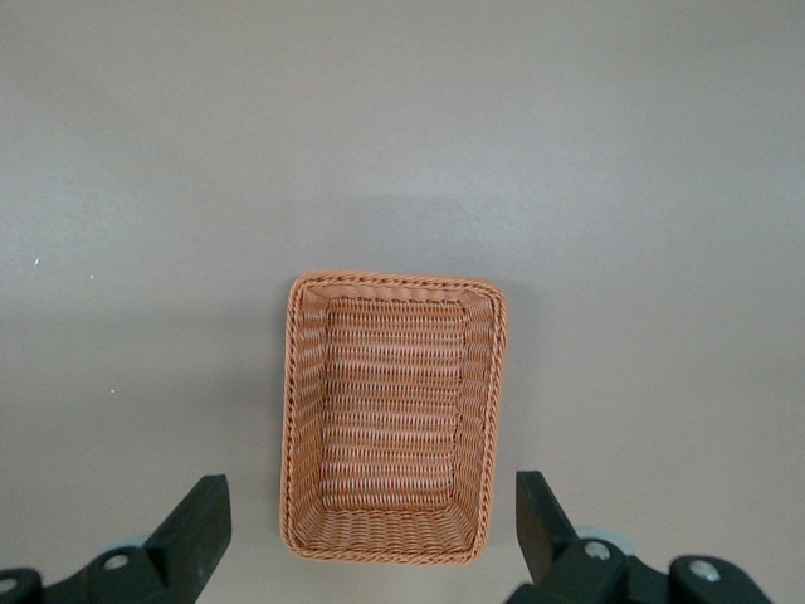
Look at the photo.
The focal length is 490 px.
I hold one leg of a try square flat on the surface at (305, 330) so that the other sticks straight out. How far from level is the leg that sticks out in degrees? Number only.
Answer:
27
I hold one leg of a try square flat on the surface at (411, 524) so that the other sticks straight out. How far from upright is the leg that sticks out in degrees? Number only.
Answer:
71
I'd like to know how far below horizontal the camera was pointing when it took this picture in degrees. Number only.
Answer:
84
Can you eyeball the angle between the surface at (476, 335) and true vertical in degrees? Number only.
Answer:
25
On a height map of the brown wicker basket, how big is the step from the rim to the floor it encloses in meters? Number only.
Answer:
0.058
